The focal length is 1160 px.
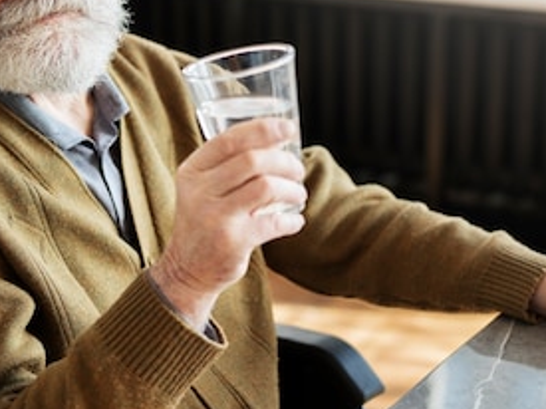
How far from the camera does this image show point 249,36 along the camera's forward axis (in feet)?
12.9

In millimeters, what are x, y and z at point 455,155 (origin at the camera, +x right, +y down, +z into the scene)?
(595, -159, 3764)

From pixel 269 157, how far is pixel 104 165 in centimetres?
44

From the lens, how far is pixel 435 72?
3492 mm

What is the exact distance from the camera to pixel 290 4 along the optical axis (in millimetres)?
3863

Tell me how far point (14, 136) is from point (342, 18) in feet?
8.77

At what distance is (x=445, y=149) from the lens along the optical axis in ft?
12.4

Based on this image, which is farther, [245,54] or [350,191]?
[350,191]

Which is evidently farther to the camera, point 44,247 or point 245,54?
point 44,247

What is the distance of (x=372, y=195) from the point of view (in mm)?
1506

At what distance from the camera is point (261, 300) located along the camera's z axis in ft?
4.67

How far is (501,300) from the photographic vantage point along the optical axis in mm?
1298

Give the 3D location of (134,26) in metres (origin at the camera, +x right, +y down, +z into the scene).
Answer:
(-0.51, -0.66, 4.26)

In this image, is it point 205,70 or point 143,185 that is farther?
point 143,185

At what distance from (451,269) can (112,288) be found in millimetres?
400

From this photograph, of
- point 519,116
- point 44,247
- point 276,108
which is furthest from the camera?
point 519,116

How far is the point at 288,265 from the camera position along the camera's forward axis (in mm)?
1525

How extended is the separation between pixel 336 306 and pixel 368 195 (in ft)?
5.91

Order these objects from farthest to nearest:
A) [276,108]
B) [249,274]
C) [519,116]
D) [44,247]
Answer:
1. [519,116]
2. [249,274]
3. [44,247]
4. [276,108]

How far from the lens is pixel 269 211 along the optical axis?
0.99 metres

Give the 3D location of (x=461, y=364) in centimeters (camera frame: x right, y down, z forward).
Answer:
(19, 16, 116)

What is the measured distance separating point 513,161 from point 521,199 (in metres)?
0.13

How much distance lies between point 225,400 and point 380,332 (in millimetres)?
1807
